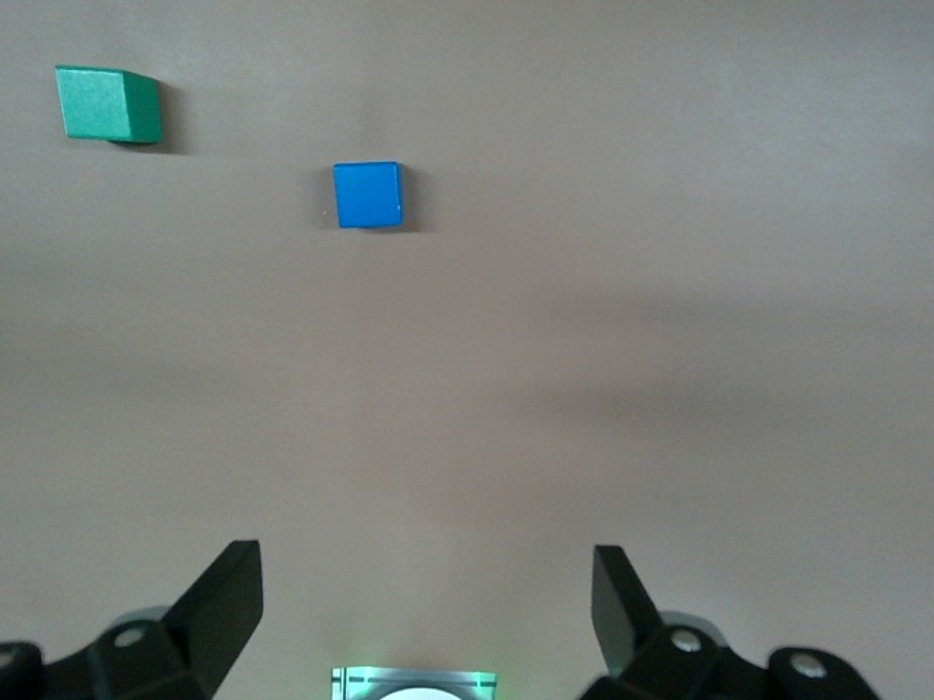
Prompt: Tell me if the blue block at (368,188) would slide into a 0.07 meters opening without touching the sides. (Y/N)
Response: Y

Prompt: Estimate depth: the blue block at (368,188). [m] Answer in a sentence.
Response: I'd estimate 0.443 meters.

